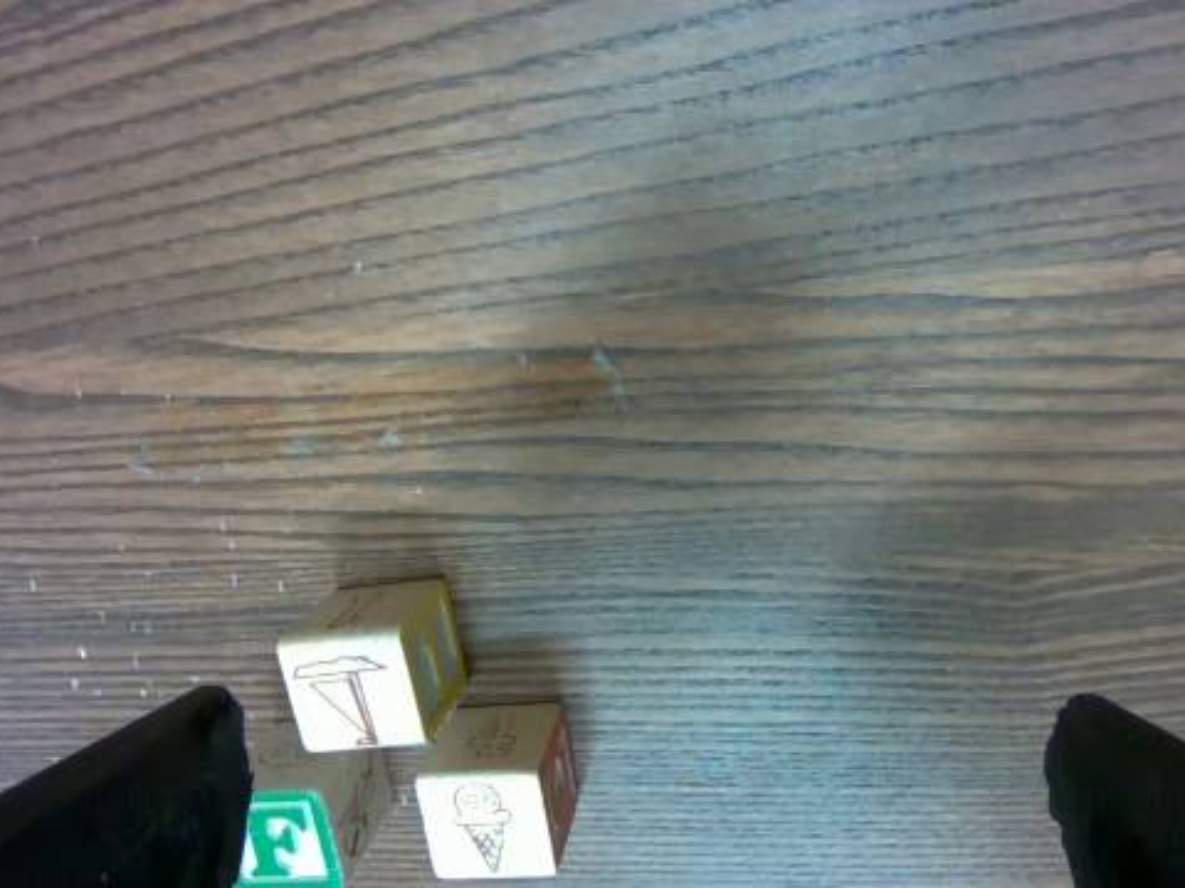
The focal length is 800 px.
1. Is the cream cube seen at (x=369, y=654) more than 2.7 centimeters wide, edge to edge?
yes
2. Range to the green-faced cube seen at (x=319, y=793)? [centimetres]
19.0 centimeters
